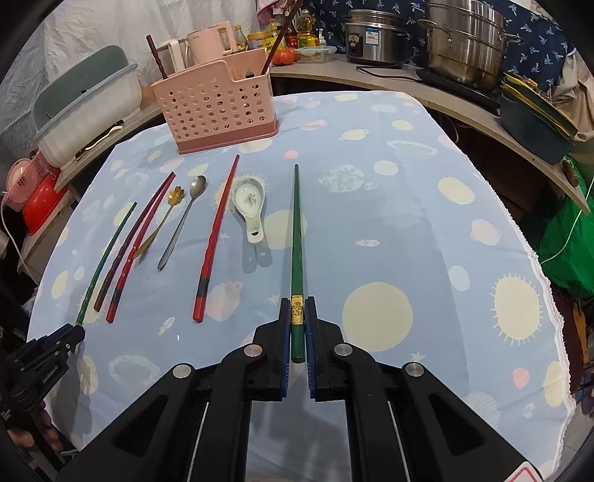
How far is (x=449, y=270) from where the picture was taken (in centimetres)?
16.3

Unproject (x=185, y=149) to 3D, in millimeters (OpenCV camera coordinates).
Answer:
(-204, -179, 348)

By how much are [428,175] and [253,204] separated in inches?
8.23

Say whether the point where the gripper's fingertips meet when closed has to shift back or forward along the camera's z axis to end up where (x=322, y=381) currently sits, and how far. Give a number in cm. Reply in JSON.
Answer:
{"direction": "back", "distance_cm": 6.7}

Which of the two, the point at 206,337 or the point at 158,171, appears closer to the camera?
the point at 206,337

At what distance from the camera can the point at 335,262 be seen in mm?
189

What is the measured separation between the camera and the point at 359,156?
0.884ft

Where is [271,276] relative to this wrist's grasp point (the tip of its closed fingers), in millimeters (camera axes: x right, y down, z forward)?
(-23, -14, 61)

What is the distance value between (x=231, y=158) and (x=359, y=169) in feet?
0.605

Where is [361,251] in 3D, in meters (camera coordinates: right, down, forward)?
(0.054, 0.002, 0.192)

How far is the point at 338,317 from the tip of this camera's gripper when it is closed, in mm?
44

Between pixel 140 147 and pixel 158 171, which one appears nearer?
pixel 158 171

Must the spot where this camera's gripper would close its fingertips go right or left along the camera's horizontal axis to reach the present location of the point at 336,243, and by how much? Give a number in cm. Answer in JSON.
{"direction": "right", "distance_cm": 3.2}

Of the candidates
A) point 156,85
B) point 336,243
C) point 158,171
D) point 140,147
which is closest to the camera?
point 336,243

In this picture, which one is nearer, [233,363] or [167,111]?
[233,363]

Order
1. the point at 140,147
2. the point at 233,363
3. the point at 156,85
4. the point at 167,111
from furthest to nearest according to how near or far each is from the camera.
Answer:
the point at 140,147
the point at 167,111
the point at 156,85
the point at 233,363

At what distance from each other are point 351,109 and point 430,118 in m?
0.147

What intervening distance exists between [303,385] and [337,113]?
0.403m

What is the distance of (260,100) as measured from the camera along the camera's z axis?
11.37 inches

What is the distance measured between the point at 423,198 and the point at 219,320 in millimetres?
230

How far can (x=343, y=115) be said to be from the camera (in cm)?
34.6

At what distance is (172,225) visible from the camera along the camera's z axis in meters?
0.247

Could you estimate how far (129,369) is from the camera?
0.475 feet

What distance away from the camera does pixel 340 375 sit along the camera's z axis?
65 mm

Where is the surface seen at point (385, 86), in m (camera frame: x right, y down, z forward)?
(0.220, -0.415, 0.449)

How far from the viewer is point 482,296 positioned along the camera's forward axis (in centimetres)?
14.3

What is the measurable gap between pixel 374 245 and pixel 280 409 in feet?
0.492
